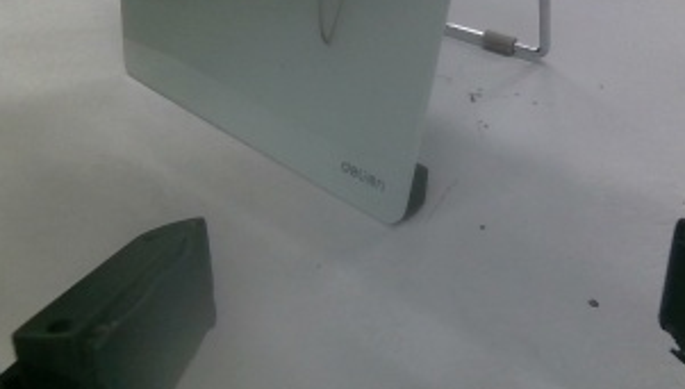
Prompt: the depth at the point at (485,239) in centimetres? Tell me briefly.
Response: Looks like 17.6 cm.

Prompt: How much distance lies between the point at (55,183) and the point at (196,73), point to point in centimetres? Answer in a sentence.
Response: My estimate is 8.1 cm.

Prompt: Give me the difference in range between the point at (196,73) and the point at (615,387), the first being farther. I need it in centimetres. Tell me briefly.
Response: Roughly 12.4 cm.

